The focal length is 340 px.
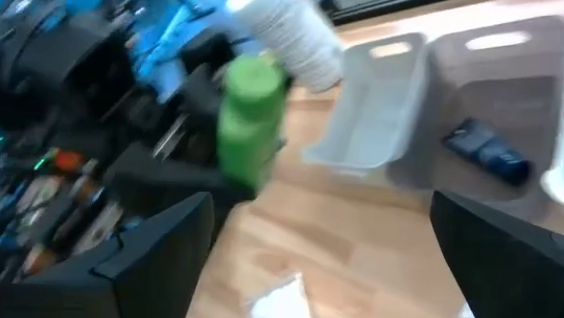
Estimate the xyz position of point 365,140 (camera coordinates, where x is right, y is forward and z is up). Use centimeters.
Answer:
(12.3, 50.1, 2.7)

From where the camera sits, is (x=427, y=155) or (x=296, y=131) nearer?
(x=427, y=155)

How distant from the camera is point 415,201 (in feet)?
1.333

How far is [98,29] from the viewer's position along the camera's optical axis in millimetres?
199

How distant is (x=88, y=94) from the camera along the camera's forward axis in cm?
20.2

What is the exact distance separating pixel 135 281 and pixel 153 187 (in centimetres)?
13.8

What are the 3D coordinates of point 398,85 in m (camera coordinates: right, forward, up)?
(0.175, 0.503, 0.111)

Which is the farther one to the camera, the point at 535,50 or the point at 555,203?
the point at 535,50

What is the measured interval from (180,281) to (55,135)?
21.0 centimetres

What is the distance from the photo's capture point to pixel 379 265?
1.310ft

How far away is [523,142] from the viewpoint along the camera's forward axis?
1.143 feet

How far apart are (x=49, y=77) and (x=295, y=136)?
0.462m

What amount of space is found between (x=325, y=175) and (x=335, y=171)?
0.095 meters

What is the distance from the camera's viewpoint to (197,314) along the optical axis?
57.5 cm

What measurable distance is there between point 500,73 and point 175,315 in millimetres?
445

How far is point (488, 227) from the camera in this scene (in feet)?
0.273

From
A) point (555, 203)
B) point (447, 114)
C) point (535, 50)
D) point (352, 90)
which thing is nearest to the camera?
point (555, 203)

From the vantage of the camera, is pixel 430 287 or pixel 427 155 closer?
pixel 430 287

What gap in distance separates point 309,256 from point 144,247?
1.394ft

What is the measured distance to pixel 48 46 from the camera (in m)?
0.195

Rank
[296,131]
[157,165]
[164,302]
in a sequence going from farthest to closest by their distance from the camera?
[296,131] → [157,165] → [164,302]

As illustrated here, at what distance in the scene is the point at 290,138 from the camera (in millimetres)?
630

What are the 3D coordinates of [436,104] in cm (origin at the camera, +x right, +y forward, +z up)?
(19.1, 41.2, 6.8)
